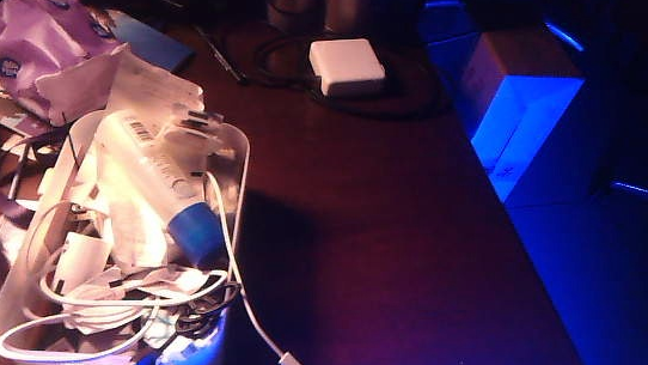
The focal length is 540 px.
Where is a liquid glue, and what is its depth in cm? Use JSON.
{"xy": [145, 177], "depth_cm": 44.5}
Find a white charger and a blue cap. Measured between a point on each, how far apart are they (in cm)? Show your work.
White charger: at (347, 67), depth: about 66.3 cm
Blue cap: at (194, 230), depth: about 43.0 cm
Gap in the image plane: about 21.7 cm
Depth gap = 66.3 - 43.0 = 23.3 cm
Straight-line distance = sqrt(gap in the image plane^2 + depth gap^2) = sqrt(21.7^2 + 23.3^2) = 31.8 cm
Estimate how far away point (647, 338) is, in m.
1.396
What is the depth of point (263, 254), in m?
0.514
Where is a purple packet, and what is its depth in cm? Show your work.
Pixel: (42, 46)
Opposite edges: (8, 91), (88, 12)
Span in pixels = sqrt((88 - 8)^2 + (91 - 12)^2) = 112 px
Physical span: about 11.5 cm
Distance = focal length * physical span / span in pixels = 540 * 11.5 / 112 = 55.4 cm
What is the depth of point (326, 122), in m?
0.638
